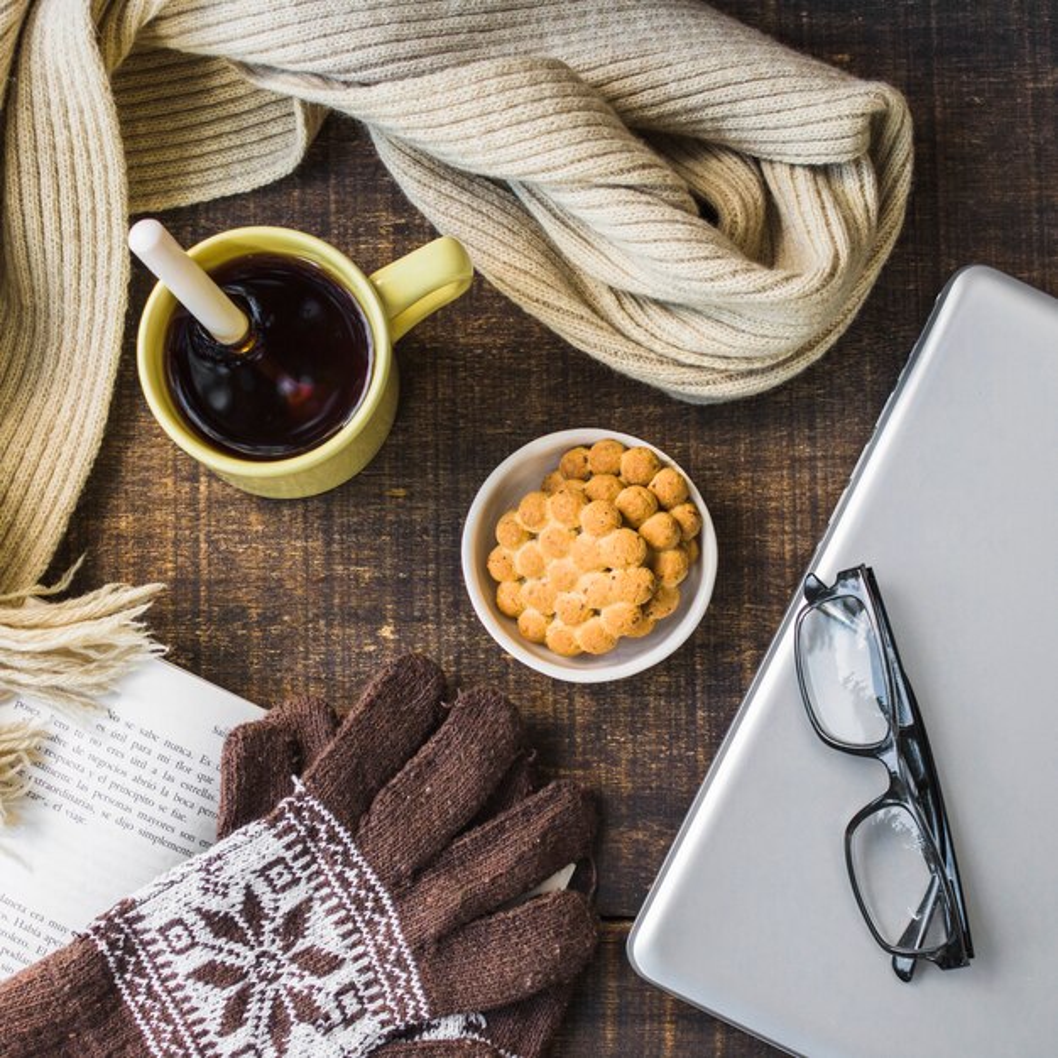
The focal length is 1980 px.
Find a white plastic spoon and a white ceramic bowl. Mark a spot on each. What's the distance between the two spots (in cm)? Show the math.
White plastic spoon: pixel (188, 283), depth ≈ 60.6 cm
White ceramic bowl: pixel (504, 626), depth ≈ 69.8 cm
Offset in the image plane ≈ 14.5 cm
Depth offset = 69.8 - 60.6 = 9.2 cm
Straight-line distance = sqrt(offset in the image plane^2 + depth offset^2) = sqrt(14.5^2 + 9.2^2) = 17.2 cm
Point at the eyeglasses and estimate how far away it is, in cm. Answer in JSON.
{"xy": [899, 742], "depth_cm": 65.5}
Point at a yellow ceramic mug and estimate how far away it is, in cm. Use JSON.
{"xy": [384, 320], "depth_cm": 64.5}
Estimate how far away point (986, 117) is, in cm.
72.9
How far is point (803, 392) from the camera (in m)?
0.725
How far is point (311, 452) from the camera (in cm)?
65.7
